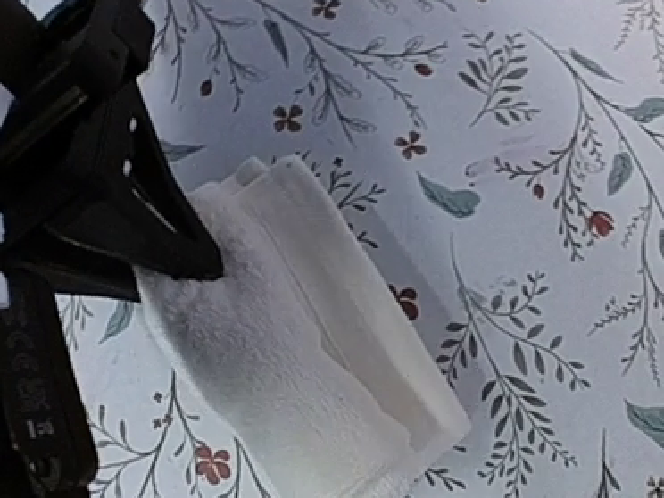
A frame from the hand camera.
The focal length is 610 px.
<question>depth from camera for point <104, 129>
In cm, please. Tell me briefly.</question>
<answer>From the lens, point <104, 129> is about 15.4 centimetres away.</answer>
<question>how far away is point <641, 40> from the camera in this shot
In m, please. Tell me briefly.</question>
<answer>Seen from the camera, point <641, 40> lies at a depth of 0.264 metres.</answer>
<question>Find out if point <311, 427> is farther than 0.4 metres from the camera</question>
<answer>No.</answer>
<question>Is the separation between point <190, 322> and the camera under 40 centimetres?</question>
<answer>Yes.</answer>
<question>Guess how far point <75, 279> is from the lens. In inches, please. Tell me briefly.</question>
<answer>Point <75, 279> sits 6.9 inches from the camera.</answer>
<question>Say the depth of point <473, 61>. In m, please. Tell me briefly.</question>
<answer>From where the picture was taken, point <473, 61> is about 0.264 metres away.</answer>
